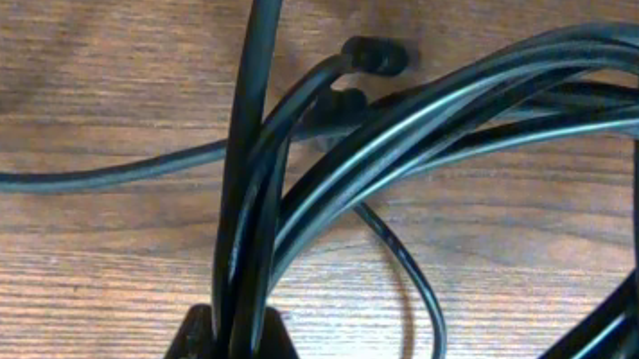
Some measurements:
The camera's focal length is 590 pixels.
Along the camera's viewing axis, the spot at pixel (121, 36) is 14 cm out.
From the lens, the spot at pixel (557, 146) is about 19 cm away.
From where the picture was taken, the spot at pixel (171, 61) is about 15 cm away.
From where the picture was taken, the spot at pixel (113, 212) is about 15 cm away.
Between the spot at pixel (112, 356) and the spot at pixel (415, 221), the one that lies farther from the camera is the spot at pixel (415, 221).
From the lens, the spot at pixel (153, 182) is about 15 cm away.
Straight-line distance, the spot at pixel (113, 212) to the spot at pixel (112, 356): 4 cm.
